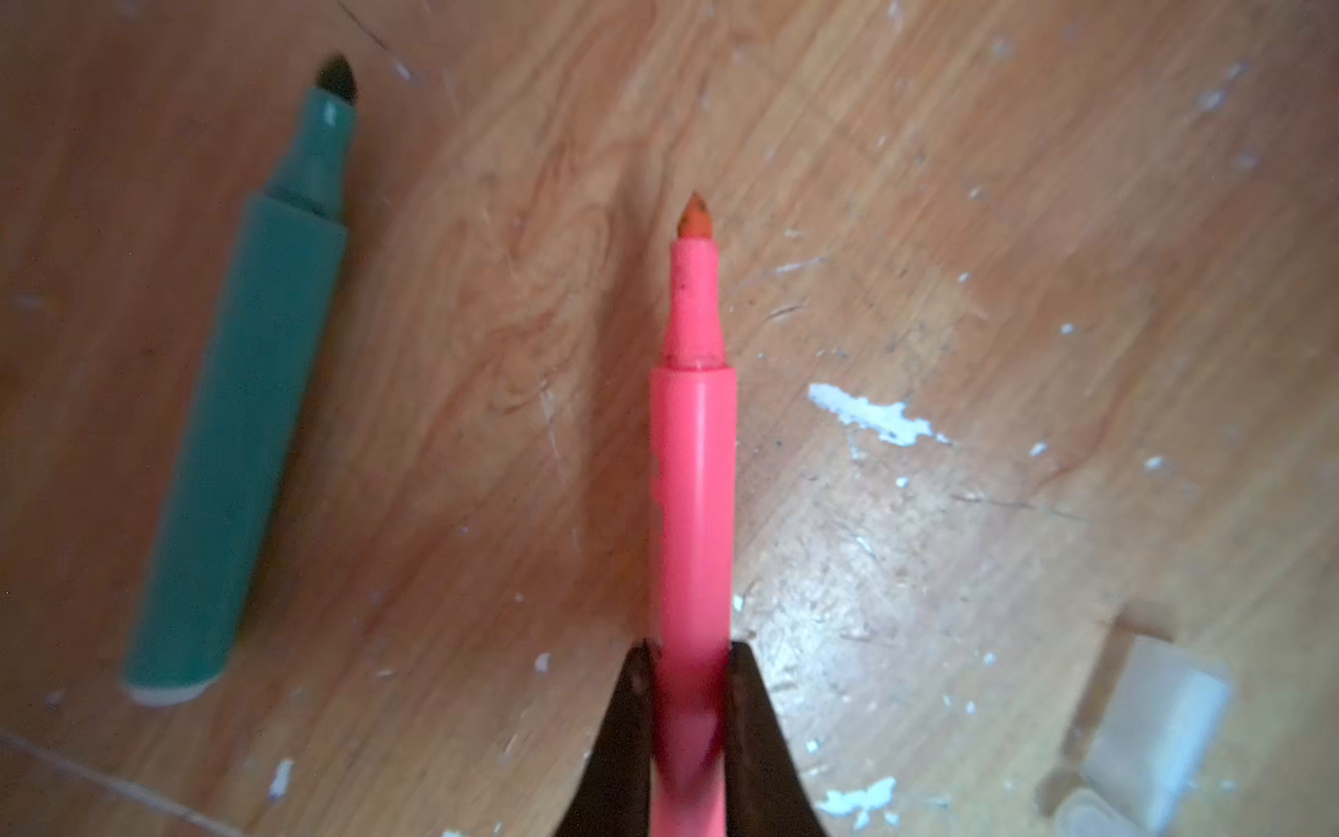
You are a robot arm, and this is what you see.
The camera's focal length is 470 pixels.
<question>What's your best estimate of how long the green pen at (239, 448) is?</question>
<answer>12.6 centimetres.</answer>
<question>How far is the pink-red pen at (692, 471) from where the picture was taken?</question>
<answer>7.7 centimetres.</answer>
